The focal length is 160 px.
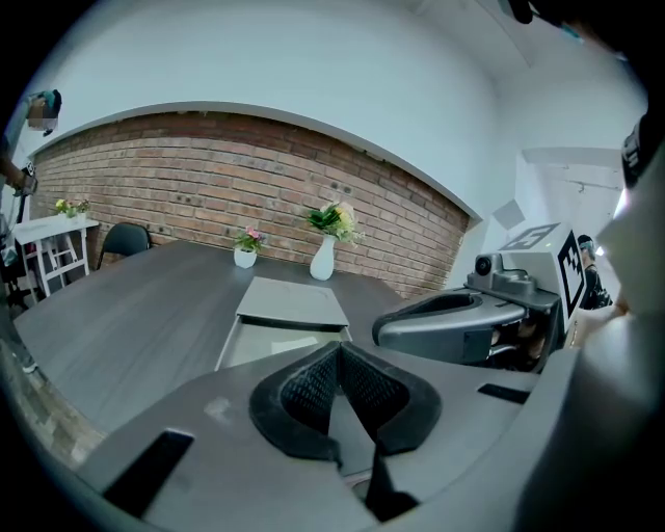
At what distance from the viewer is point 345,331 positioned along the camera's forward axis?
1.097ft

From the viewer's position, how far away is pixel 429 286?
44.44 inches

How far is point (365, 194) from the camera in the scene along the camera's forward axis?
80.1 cm

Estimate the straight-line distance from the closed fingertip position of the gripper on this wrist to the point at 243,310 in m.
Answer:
0.256

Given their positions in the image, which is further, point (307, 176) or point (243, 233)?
point (307, 176)

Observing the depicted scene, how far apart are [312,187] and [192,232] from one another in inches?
25.94

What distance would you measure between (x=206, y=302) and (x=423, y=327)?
440mm

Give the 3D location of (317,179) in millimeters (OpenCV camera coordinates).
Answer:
(-85, -432, 719)

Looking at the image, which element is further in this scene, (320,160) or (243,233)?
(320,160)

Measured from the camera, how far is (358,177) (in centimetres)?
76.3

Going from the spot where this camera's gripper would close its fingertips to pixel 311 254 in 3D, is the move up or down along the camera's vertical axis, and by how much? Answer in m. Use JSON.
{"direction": "up", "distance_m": 0.116}

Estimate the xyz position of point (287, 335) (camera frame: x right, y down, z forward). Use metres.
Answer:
(-0.102, 0.150, 0.315)

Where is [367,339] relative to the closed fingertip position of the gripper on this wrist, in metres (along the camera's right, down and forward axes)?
(0.077, 0.138, 0.272)

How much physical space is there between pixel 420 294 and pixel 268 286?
1.126m

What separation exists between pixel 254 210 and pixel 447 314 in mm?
820

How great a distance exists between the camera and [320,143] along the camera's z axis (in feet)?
2.176

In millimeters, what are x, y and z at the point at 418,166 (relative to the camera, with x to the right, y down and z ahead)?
(437, -519, 683)

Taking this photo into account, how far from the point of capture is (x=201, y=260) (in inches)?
20.03

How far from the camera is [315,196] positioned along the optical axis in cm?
74.4

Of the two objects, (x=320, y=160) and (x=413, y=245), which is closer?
(x=320, y=160)

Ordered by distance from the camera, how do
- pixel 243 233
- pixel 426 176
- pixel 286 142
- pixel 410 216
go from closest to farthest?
1. pixel 243 233
2. pixel 286 142
3. pixel 426 176
4. pixel 410 216

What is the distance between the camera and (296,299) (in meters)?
0.384

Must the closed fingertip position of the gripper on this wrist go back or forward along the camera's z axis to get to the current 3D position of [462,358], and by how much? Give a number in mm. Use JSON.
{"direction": "back", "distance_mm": 36}

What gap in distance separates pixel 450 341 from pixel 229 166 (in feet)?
3.063

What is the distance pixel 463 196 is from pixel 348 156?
79.3cm

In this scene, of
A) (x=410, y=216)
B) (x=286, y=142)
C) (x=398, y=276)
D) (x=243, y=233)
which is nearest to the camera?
(x=243, y=233)

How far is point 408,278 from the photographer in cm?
104.7
